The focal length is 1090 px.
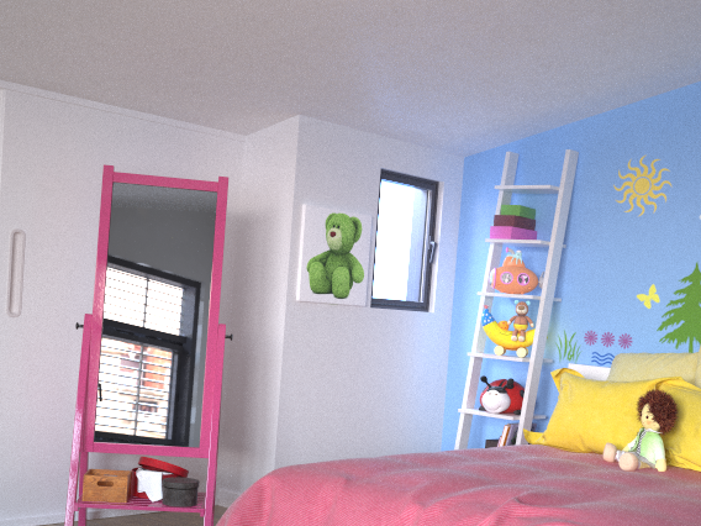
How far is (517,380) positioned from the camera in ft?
18.2

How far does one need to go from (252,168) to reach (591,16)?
1.80m

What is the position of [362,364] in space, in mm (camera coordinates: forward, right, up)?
(5402, 58, -503)

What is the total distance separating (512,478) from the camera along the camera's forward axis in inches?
145

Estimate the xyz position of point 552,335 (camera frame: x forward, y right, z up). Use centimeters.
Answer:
(544, 101, -36)

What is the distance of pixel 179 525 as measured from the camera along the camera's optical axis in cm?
473

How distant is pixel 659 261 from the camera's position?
5.06 metres

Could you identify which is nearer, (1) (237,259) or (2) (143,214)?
(2) (143,214)

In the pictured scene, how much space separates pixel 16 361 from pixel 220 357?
31.8 inches

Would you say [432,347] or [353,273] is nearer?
[353,273]

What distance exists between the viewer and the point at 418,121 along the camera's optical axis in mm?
5284

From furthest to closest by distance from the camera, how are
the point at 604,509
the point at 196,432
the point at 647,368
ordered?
the point at 647,368 → the point at 196,432 → the point at 604,509

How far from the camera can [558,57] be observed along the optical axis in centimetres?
459

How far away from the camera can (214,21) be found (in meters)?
4.03

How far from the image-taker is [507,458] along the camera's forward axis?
4.17 metres

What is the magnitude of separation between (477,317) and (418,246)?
1.60 ft

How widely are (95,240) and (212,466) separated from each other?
1.11 meters

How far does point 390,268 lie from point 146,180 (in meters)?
1.53

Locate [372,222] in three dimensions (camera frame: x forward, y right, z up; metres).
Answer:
(5.43, 0.11, 0.19)

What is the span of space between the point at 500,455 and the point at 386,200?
177cm

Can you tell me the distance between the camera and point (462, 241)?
589cm

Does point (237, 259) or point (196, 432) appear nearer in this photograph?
point (196, 432)

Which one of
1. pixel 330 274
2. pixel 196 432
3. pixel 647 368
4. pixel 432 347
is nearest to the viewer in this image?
pixel 196 432
